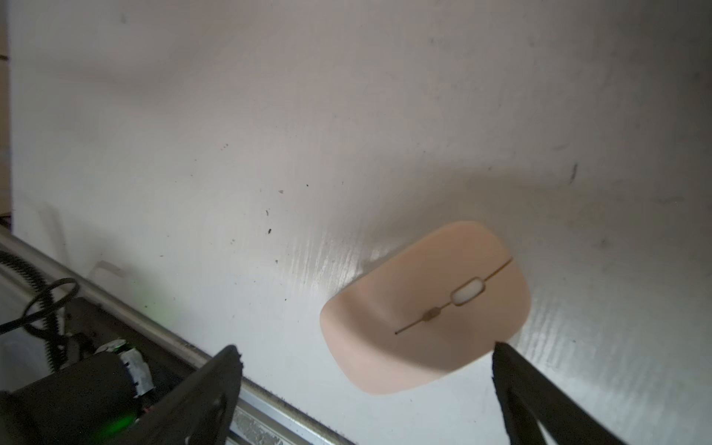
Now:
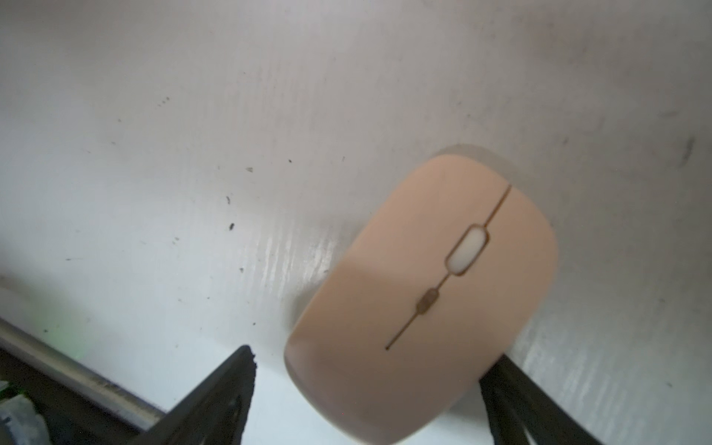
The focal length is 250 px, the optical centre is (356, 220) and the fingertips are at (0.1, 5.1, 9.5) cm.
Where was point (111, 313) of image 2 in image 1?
[189, 294]
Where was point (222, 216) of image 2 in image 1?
[263, 224]
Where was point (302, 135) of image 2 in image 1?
[316, 167]
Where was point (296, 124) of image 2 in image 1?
[311, 159]
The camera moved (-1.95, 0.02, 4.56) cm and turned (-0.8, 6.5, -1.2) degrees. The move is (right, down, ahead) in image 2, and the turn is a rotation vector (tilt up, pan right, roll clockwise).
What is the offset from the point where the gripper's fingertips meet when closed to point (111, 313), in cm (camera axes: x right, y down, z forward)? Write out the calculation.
Same point in image 1: (189, 294)
Lens distortion: small
Without the rotation = (189, 294) rotated by (0.8, -6.5, 1.2) degrees = (144, 293)
Parallax in x = 144 − 111 = 33 px
Pixels from centre = 144 − 356 = -212 px
Depth = (focal length × move right − pixels from centre × move ahead) / parallax = (250 × (-1.95) − (-212) × 4.56) / 33 = (-487.5 − (-966.72)) / 33 = 479.22 / 33 = 14.5 cm
Right of the camera ≈ -14.3 cm
Down from the camera ≈ 5.1 cm
Offset = (right, down, depth) − fingertips = (-14.3, 5.1, 14.5) − (0.1, 5.1, 9.5) = (-14.4, 0.0, 5.0) cm
Between the fingers? no
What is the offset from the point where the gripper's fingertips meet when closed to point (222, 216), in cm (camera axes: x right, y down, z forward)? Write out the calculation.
Same point in image 1: (263, 224)
Lens distortion: small
Without the rotation = (263, 224) rotated by (0.8, -6.5, 1.2) degrees = (229, 218)
Parallax in x = 229 − 222 = 7 px, too small to triangulate
Estimated depth ≈ 12.4 cm
Right of the camera = (x − centre x) × depth / focal length = (222 − 356) × 12.4 / 250 = -6.6 cm
Down from the camera = (y − centre y) × depth / focal length = (216 − 220) × 12.4 / 250 = -0.2 cm
Offset = (right, down, depth) − fingertips = (-6.6, -0.2, 12.4) − (0.1, 5.1, 9.5) = (-6.7, -5.3, 2.9) cm
Between the fingers? no
